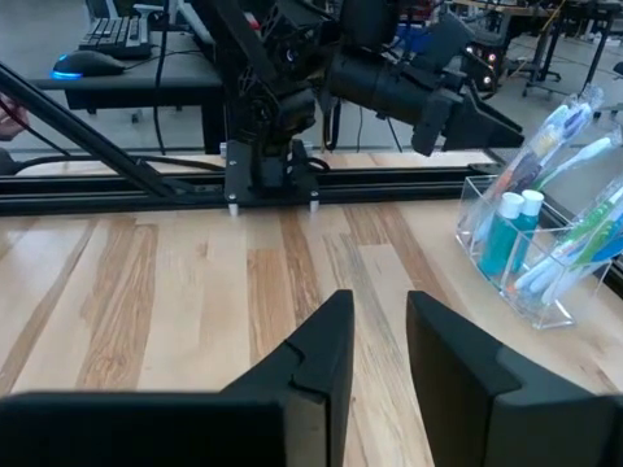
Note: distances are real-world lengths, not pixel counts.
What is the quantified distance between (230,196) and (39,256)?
218 millimetres

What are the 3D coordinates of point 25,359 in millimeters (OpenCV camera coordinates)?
(-232, 103, 357)

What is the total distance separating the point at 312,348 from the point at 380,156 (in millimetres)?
692

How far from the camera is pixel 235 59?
50.6cm

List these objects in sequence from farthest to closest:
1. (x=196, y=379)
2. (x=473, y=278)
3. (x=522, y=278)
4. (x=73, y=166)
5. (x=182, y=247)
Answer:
(x=73, y=166)
(x=182, y=247)
(x=473, y=278)
(x=522, y=278)
(x=196, y=379)

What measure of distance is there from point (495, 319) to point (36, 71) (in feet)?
2.948

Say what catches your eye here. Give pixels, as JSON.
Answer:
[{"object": "clear organizer", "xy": [545, 305]}]

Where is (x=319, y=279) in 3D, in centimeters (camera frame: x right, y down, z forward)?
(1.0, 5.0, 45.6)

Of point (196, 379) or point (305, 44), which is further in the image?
point (305, 44)

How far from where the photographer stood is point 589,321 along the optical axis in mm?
409

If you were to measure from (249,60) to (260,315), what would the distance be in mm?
283

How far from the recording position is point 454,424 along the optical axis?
0.231 ft

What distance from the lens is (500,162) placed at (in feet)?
2.448

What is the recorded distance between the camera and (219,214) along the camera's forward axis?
56.2 centimetres

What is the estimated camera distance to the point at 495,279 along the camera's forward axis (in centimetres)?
45.9

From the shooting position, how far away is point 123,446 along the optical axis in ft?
0.123

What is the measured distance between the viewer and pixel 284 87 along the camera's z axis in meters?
0.483

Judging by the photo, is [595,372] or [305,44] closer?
[595,372]
